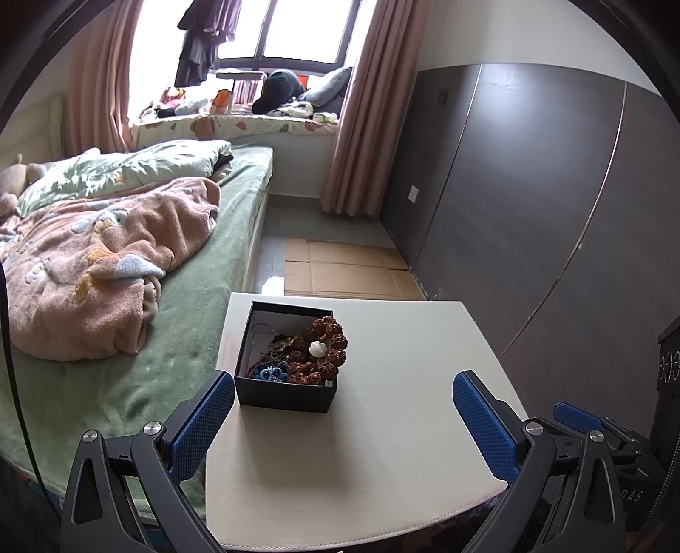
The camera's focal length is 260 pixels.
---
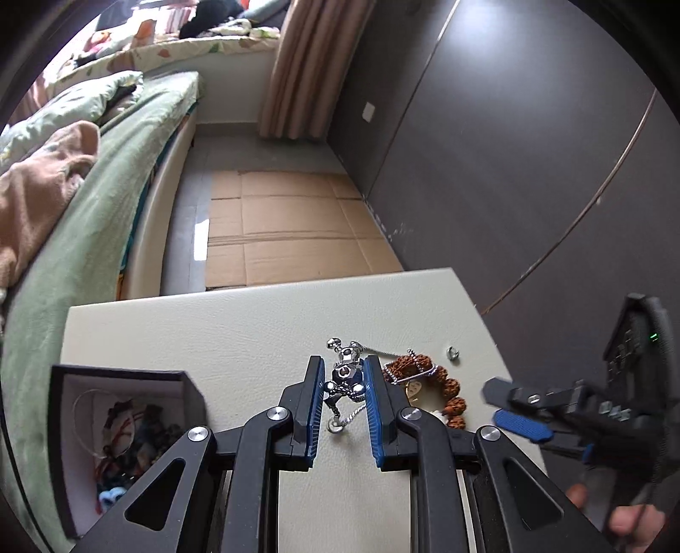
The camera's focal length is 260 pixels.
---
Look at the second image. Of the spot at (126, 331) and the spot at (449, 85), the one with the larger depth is the spot at (449, 85).
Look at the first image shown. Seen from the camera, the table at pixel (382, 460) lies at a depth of 24.5 centimetres.
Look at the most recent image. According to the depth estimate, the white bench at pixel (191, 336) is 18.1 centimetres from the camera.
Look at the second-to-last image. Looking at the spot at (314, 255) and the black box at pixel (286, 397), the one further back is the spot at (314, 255).
